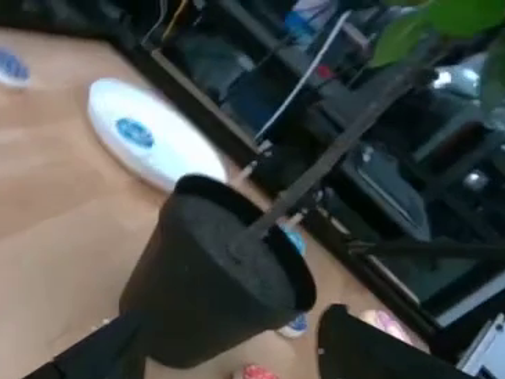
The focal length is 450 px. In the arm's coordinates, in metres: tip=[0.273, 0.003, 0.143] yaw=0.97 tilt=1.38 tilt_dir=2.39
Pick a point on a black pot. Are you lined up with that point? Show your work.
Black pot: at (220, 277)
Where the gripper would land if lowered straight down: below the picture
Error right in the picture ≈ 0.054 m
Error up in the picture ≈ 0.125 m
Picture right, in the arm's axes = (cos(yaw), sin(yaw)) = (cos(0.97), sin(0.97)) = (0.565, 0.825)
Picture up, in the arm's axes = (-sin(yaw), cos(yaw)) = (-0.825, 0.565)
Move = error right × picture right + error up × picture up = 0.054 × (0.565, 0.825) + 0.125 × (-0.825, 0.565) = (-0.073, 0.115) m
New position = tip + move = (0.273, 0.003) + (-0.073, 0.115) = (0.200, 0.118) m
Length of the move = √((-0.073)² + 0.115²) = 0.136 m
Lined up (within 0.02 m)? 0.136 ≥ 0.02, so no
